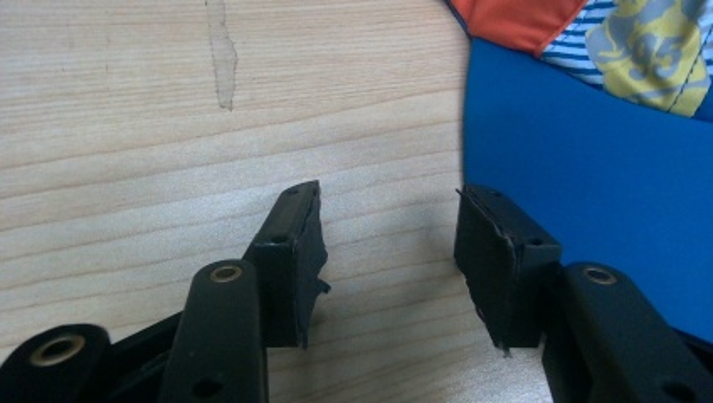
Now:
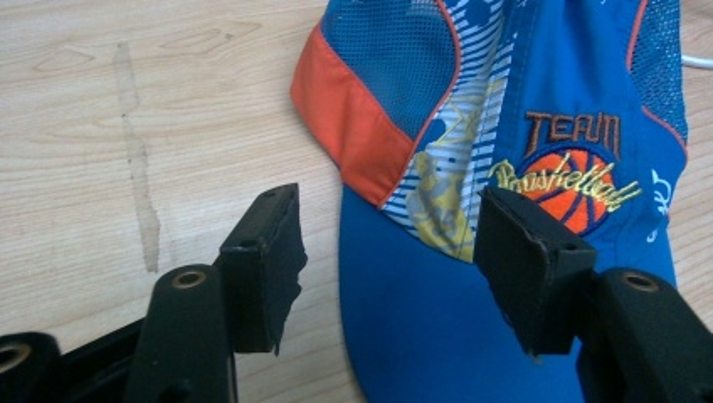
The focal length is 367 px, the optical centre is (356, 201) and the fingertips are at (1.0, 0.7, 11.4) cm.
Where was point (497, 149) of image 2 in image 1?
out of view
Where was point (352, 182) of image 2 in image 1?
[492, 31]
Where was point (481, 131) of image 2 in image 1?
out of view
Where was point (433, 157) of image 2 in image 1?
out of view
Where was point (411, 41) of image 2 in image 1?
out of view
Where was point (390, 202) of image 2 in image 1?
[559, 42]
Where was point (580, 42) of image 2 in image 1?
out of view
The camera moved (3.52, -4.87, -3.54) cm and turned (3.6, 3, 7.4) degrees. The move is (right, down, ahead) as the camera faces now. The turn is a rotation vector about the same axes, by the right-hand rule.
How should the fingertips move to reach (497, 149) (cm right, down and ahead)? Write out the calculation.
In image 1: out of view, so can't triangulate
Estimated depth ≈ 12.1 cm
Right of the camera = (x - centre x) × depth / focal length = (497 - 356) × 12.1 / 367 = 4.6 cm
Down from the camera = (y - centre y) × depth / focal length = (149 - 201) × 12.1 / 367 = -1.7 cm
From the fingertips = (right, down, depth) - fingertips = (4.6, -1.7, 12.1) - (1.0, 0.7, 11.4) = (3.6, -2.4, 0.7) cm
Between the fingers? no
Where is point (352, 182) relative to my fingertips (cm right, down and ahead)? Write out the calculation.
In image 1: (492, 31)
Lens distortion: small
With the camera's turn undone = (492, 31) rotated by (-3.6, -3, -7.4) degrees = (447, 47)
Shift in y = 47 - 182 = -135 px
Pixels from centre = 47 - 201 = -154 px
Depth = (focal length × move down - pixels from centre × move ahead) / shift = (367 × (-4.87) - (-154) × (-3.54)) / (-135) = (-1787.29 - 545.16) / (-135) = -2332.45 / (-135) = 17.3 cm
Right of the camera = (x - centre x) × depth / focal length = (352 - 356) × 17.3 / 367 = -0.2 cm
Down from the camera = (y - centre y) × depth / focal length = (182 - 201) × 17.3 / 367 = -0.9 cm
From the fingertips = (right, down, depth) - fingertips = (-0.2, -0.9, 17.3) - (1.0, 0.7, 11.4) = (-1.2, -1.6, 5.9) cm
Between the fingers? no
